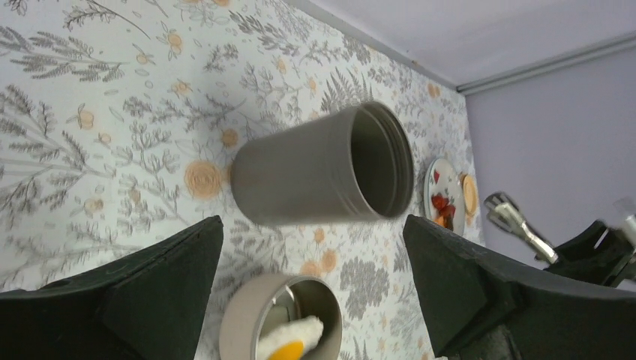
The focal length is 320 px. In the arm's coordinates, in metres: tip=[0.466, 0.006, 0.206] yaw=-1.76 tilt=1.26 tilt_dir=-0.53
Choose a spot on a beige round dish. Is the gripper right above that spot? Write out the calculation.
Beige round dish: pixel (268, 288)
Going straight down, the gripper lands at: (155, 240)
Offset right in the picture ≈ 0.088 m
Offset up in the picture ≈ -0.041 m
Picture right, in the arm's axes = (cos(yaw), sin(yaw)) = (cos(-1.76), sin(-1.76)) = (-0.188, -0.982)
Picture up, in the arm's axes = (-sin(yaw), cos(yaw)) = (0.982, -0.188)
Move = offset right × picture right + offset up × picture up = 0.088 × (-0.188, -0.982) + (-0.041) × (0.982, -0.188) = (-0.057, -0.079) m
Target = tip + move = (0.466, 0.006) + (-0.057, -0.079) = (0.409, -0.073) m
Length of the move = √((-0.057)² + (-0.079)²) = 0.097 m
Lined up (within 0.02 m)? 0.097 ≥ 0.02, so no
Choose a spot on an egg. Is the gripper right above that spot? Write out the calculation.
Egg: pixel (292, 339)
Going straight down, the gripper lands at: (155, 240)
Offset right in the picture ≈ 0.116 m
Offset up in the picture ≈ -0.089 m
Picture right, in the arm's axes = (cos(yaw), sin(yaw)) = (cos(-1.76), sin(-1.76)) = (-0.188, -0.982)
Picture up, in the arm's axes = (-sin(yaw), cos(yaw)) = (0.982, -0.188)
Move = offset right × picture right + offset up × picture up = 0.116 × (-0.188, -0.982) + (-0.089) × (0.982, -0.188) = (-0.109, -0.097) m
Target = tip + move = (0.466, 0.006) + (-0.109, -0.097) = (0.357, -0.091) m
Length of the move = √((-0.109)² + (-0.097)²) = 0.146 m
Lined up (within 0.02 m)? 0.146 ≥ 0.02, so no
